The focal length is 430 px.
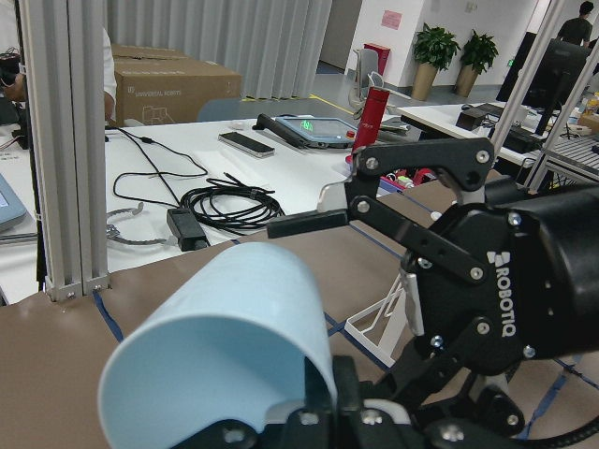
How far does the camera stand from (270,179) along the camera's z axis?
1128 millimetres

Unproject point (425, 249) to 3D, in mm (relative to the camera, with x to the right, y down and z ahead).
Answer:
(55, 10, 195)

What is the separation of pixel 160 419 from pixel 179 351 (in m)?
0.025

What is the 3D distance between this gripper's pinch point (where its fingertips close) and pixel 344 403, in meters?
0.036

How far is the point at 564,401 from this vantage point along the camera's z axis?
1.842 feet

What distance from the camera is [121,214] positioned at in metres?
0.847

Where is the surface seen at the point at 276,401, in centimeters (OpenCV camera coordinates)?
(-1.0, 7.2, 17.9)

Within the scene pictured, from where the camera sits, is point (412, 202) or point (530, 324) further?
point (412, 202)

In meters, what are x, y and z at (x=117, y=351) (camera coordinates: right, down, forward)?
(-0.062, 0.042, 0.147)

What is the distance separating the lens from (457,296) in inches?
7.92

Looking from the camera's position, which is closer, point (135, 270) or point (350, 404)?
point (350, 404)

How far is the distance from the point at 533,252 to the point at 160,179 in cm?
93.4

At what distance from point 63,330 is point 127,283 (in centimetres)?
10.1

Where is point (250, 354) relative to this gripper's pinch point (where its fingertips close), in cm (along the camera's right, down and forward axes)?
(-3.5, 0.0, 3.3)

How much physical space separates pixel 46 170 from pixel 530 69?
124.4 cm

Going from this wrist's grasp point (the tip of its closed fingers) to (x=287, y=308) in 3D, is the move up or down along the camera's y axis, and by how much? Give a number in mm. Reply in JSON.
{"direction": "up", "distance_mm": 30}

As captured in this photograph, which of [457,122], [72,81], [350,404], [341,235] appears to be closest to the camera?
[350,404]

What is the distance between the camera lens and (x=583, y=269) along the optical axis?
17.5 cm

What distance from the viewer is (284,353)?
0.639 ft

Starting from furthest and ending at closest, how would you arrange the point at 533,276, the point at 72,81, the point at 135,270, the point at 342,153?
the point at 342,153 → the point at 135,270 → the point at 72,81 → the point at 533,276

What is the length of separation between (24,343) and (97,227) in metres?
0.143

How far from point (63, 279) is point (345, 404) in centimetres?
47.6

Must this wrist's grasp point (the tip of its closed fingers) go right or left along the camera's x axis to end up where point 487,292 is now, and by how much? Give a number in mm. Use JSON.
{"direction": "right", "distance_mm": 73}

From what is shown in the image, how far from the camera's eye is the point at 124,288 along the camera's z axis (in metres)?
0.563

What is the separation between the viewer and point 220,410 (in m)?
0.170

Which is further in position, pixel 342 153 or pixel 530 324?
pixel 342 153

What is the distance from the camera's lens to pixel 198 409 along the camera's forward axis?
16.7 centimetres
